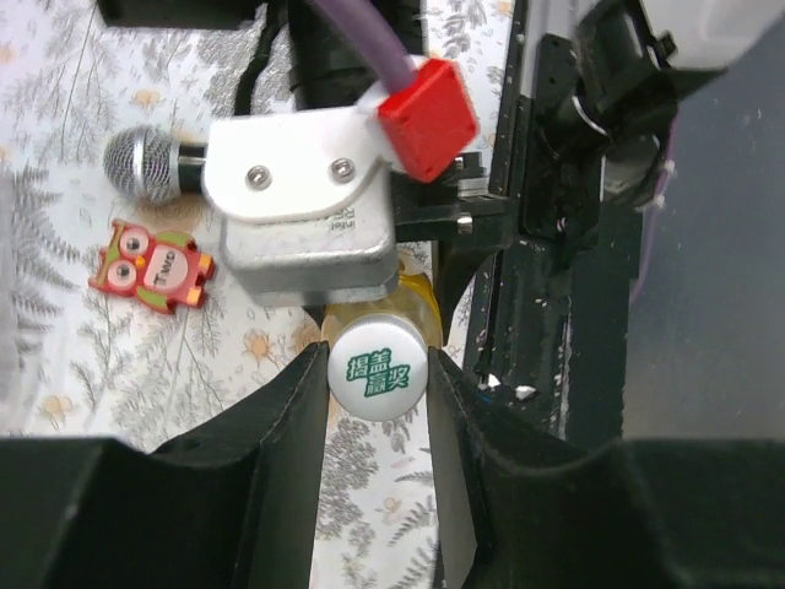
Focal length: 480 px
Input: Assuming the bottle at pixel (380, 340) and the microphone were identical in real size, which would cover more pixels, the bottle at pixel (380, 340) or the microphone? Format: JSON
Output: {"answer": "the bottle"}
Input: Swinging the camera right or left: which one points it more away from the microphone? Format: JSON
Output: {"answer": "right"}
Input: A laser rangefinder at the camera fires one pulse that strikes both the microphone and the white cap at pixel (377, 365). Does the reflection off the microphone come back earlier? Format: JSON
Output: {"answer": "no"}
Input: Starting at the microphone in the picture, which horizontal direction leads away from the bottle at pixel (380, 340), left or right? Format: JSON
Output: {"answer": "left"}
